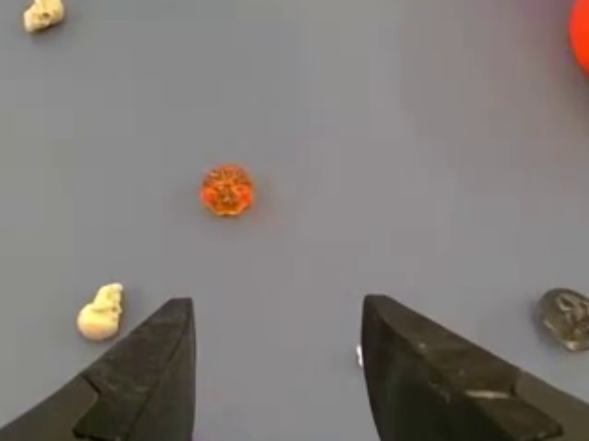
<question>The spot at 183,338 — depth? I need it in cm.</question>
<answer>8.8</answer>
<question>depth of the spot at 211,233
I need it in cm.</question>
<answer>26.1</answer>
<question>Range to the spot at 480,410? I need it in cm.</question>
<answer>6.8</answer>
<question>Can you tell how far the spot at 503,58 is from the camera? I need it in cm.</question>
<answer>31.3</answer>
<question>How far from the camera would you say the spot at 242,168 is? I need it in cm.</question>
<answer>27.6</answer>
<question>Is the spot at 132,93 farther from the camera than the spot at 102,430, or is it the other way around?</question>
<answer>spot at 132,93</answer>
